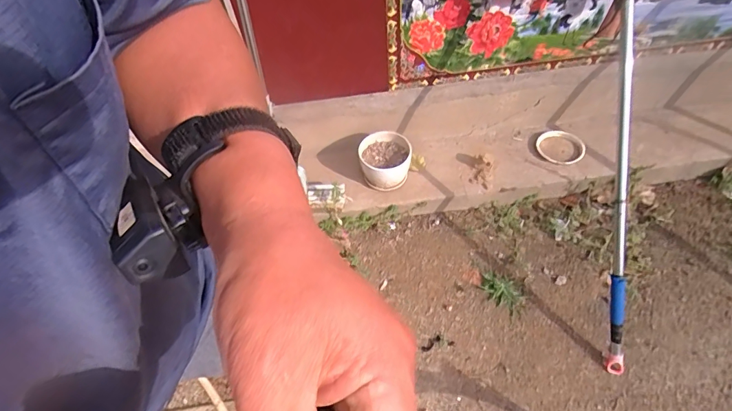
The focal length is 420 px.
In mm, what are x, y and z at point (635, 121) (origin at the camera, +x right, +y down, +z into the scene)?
(854, -265, 1320)

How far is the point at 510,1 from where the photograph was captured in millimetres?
1047

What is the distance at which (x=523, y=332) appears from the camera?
1125 mm

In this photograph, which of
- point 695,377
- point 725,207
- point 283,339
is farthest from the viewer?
point 725,207

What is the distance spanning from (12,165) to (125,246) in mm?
69

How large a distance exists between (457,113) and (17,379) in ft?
4.43

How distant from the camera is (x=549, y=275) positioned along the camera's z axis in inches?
47.38

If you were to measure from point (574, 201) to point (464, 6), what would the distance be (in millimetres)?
684

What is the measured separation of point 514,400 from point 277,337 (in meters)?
1.07

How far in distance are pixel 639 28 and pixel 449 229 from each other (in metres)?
0.75

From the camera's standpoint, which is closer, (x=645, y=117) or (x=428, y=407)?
(x=428, y=407)

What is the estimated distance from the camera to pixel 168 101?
0.24m

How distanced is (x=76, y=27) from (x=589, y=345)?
1.22 metres

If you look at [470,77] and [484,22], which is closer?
[484,22]

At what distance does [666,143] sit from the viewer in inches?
49.83

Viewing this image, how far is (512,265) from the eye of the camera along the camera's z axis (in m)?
1.25

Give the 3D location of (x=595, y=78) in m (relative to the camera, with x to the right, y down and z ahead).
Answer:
(0.686, -0.379, 1.244)

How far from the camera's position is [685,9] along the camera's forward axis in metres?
1.05

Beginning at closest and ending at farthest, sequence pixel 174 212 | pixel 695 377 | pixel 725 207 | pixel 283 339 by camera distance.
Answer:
pixel 283 339
pixel 174 212
pixel 695 377
pixel 725 207

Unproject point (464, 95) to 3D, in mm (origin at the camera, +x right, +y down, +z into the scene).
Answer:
(318, -356, 1343)

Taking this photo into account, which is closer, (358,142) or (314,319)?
(314,319)

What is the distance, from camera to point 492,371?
1.08 m

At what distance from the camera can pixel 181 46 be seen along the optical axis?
0.846 feet
